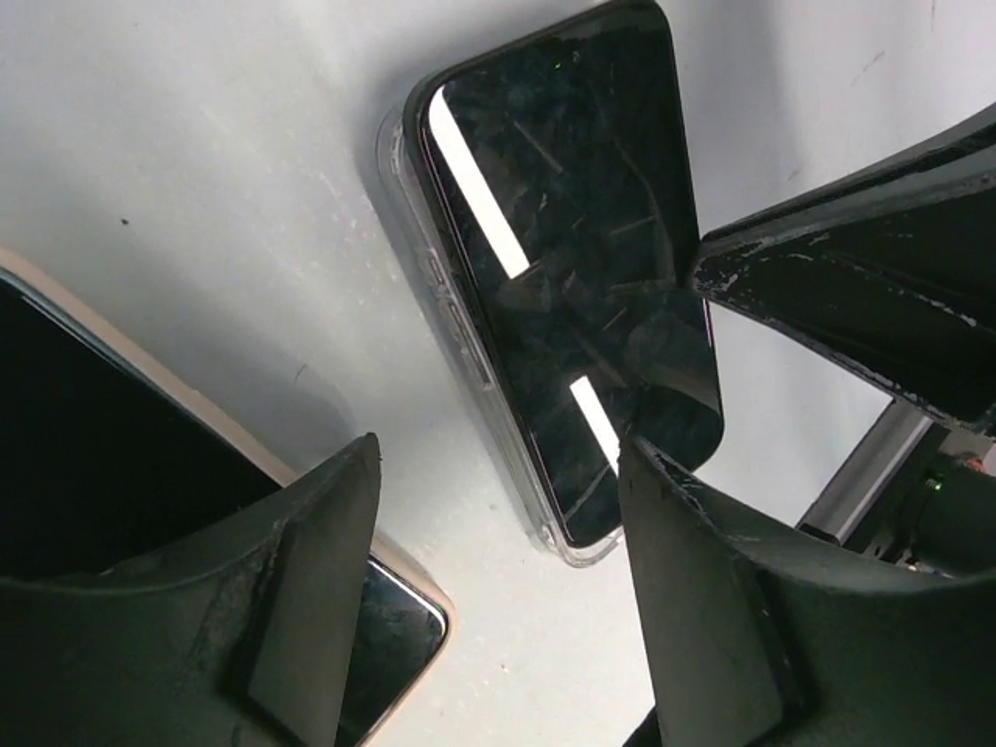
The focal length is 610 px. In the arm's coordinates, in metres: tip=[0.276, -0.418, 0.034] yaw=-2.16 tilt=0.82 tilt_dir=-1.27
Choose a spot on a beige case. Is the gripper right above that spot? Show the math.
Beige case: pixel (16, 265)
Where the gripper would land: (450, 424)
Gap right in the image ≈ -0.087 m
Gap up in the image ≈ 0.049 m
Image right, in the arm's axes = (cos(yaw), sin(yaw)) = (cos(-2.16), sin(-2.16)) = (-0.556, -0.831)
Image up, in the arm's axes = (-sin(yaw), cos(yaw)) = (0.831, -0.556)
Move = gap right · image right + gap up · image up = -0.087 · (-0.556, -0.831) + 0.049 · (0.831, -0.556) = (0.089, 0.045) m
New position = tip + move = (0.276, -0.418) + (0.089, 0.045) = (0.365, -0.373) m
Length of the move = √(0.089² + 0.045²) = 0.100 m
Lined up (within 0.02 m)? 0.100 ≥ 0.02, so no
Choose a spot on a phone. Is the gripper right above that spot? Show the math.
Phone: pixel (534, 162)
Where the gripper would land: (450, 424)
Gap right in the image ≈ 0.013 m
Gap up in the image ≈ 0.067 m
Image right, in the arm's axes = (cos(yaw), sin(yaw)) = (cos(-2.16), sin(-2.16)) = (-0.556, -0.831)
Image up, in the arm's axes = (-sin(yaw), cos(yaw)) = (0.831, -0.556)
Move = gap right · image right + gap up · image up = 0.013 · (-0.556, -0.831) + 0.067 · (0.831, -0.556) = (0.048, -0.048) m
New position = tip + move = (0.276, -0.418) + (0.048, -0.048) = (0.324, -0.466) m
Length of the move = √(0.048² + (-0.048)²) = 0.068 m
Lined up (within 0.02 m)? 0.068 ≥ 0.02, so no
